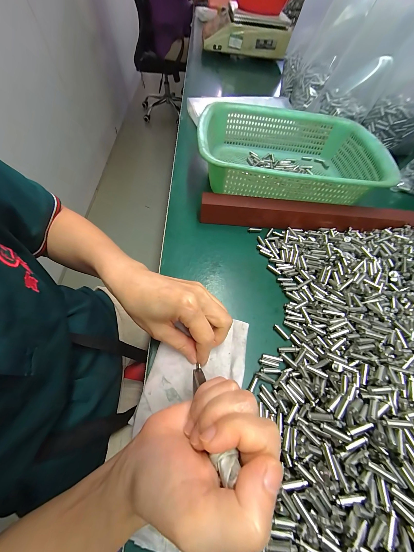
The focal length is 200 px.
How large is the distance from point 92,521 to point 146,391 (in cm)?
7.9

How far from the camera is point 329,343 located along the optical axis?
208 millimetres

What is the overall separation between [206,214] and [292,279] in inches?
6.14

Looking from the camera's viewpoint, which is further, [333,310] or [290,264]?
[290,264]

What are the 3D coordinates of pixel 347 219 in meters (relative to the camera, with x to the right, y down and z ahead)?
(0.215, -0.087, 0.301)

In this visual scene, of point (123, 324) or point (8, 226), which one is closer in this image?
point (8, 226)

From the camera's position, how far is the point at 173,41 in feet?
5.30

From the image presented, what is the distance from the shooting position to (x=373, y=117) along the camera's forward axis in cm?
42.4

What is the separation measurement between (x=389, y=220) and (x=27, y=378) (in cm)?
49.0

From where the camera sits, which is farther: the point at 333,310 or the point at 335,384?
the point at 333,310

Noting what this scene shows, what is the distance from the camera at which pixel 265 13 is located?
2.204ft

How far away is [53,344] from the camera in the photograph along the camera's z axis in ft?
0.69

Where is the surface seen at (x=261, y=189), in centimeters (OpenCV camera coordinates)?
(8.2, -13.0, 29.8)

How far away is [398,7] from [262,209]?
1.435ft

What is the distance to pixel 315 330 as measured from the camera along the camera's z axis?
219mm

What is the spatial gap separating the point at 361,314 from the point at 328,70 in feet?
1.97

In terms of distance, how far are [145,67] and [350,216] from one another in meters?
2.63

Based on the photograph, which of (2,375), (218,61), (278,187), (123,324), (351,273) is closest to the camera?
(2,375)

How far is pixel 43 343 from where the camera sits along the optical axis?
7.79 inches

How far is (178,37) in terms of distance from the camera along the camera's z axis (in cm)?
157.7

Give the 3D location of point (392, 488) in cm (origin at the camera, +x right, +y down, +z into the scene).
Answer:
(13.2, 15.1, 14.0)

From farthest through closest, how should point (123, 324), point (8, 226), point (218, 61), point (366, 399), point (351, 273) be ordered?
point (218, 61) → point (123, 324) → point (351, 273) → point (8, 226) → point (366, 399)

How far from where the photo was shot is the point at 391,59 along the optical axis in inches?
14.24
